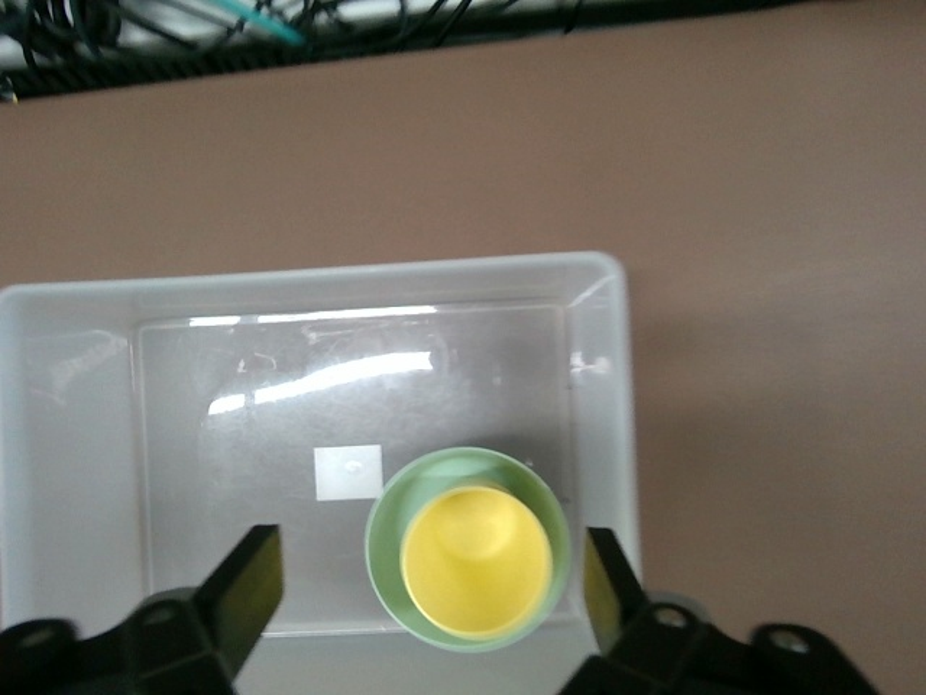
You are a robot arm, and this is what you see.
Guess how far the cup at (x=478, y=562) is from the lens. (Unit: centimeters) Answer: 32.1 centimeters, roughly.
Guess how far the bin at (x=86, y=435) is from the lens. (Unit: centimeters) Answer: 33.8 centimeters, roughly.
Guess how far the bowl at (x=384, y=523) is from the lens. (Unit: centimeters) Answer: 32.4 centimeters, roughly.
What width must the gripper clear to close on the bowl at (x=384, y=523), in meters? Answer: That'd be about 0.118 meters.
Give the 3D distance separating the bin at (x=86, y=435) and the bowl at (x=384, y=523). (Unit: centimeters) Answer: About 19.0 centimeters, straight-line.
